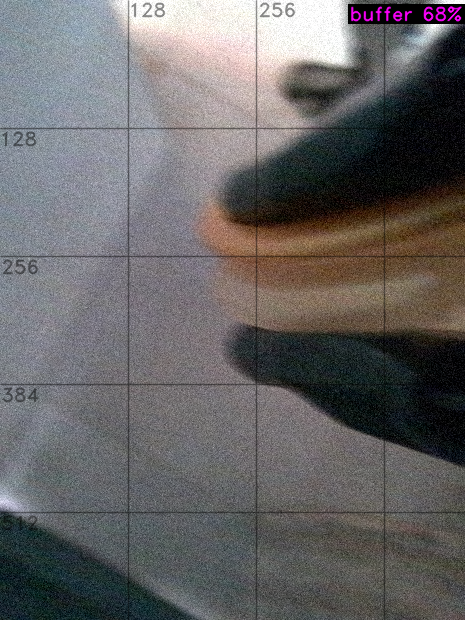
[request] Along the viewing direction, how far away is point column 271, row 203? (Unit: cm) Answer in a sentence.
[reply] It's 7.3 cm away.
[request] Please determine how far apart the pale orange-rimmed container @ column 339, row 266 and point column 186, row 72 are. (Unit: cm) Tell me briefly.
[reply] Looks like 66.2 cm.
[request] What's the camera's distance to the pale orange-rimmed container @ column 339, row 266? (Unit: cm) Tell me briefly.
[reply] Roughly 7.0 cm.
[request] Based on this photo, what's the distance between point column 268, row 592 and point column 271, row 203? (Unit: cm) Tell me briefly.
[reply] About 63.9 cm apart.
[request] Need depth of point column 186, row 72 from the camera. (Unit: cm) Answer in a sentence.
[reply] That's 61.8 cm.
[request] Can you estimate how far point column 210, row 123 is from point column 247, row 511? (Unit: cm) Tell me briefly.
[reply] ~60.1 cm
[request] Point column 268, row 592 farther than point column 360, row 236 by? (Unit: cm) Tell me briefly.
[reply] Approximately 48.4 cm.
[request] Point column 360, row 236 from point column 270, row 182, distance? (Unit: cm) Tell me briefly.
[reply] approx 1.9 cm
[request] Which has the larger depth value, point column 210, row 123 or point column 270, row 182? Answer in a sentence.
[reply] Point column 210, row 123 is deeper.
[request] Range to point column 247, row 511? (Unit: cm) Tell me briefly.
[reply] Roughly 59.9 cm from the viewpoint.
